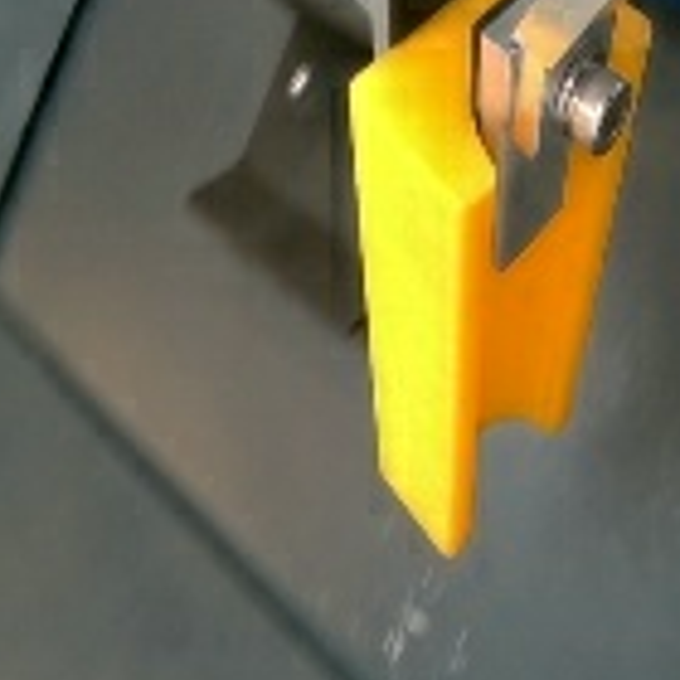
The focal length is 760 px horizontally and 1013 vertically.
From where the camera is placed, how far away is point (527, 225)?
13.0 centimetres

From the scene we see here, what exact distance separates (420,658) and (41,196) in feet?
1.131

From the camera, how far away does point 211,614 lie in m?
0.408

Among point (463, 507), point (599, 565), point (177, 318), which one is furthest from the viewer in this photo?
point (177, 318)

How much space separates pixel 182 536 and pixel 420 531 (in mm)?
137

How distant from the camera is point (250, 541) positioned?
431 millimetres

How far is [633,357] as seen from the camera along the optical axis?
1.117 feet

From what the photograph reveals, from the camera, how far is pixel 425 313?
14.9 cm

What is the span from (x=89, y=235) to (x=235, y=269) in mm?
117

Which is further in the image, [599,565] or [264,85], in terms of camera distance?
[264,85]

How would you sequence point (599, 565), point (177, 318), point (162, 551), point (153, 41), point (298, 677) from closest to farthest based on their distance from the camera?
point (599, 565)
point (298, 677)
point (162, 551)
point (177, 318)
point (153, 41)

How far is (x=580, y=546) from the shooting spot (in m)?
0.345

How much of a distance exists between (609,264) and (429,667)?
173 millimetres

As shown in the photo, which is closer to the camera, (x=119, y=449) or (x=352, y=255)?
(x=352, y=255)

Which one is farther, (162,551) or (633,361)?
(162,551)

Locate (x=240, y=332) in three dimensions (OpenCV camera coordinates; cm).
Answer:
(-5.6, -0.3, 44.7)

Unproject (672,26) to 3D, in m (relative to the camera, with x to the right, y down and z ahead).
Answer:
(0.160, -0.113, 0.345)

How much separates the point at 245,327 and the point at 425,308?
30.6 centimetres

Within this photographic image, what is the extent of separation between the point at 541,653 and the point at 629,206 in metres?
0.164

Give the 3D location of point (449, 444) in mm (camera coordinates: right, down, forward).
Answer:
(24, 17, 167)

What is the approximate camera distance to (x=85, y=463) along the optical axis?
1.522 ft

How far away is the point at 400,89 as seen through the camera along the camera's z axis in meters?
0.133

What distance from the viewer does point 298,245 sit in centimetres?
40.7
